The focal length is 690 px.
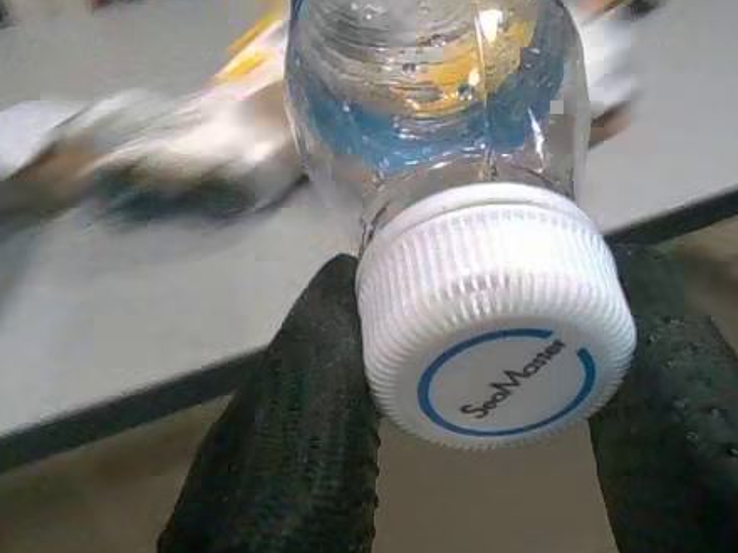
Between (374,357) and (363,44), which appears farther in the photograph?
(363,44)

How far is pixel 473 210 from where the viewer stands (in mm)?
69

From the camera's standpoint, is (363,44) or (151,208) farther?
(151,208)

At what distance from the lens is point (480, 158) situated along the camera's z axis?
3.48 inches

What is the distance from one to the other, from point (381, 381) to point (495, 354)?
0.012 metres

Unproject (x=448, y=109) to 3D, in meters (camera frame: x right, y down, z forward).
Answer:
(0.011, -0.023, 0.094)

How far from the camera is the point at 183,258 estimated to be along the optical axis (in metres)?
0.322

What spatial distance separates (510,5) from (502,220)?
4.7 centimetres

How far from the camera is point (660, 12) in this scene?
1.593 feet

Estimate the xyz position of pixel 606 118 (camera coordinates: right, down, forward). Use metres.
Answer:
(0.134, -0.089, 0.372)

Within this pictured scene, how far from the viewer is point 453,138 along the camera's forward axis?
92 millimetres

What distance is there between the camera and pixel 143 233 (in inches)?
13.65

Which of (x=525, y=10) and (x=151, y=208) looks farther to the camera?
(x=151, y=208)

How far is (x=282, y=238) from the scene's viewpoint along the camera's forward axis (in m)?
0.322

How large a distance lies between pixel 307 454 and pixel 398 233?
2.5cm

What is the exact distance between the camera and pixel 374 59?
0.327ft

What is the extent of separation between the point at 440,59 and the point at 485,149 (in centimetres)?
1.7
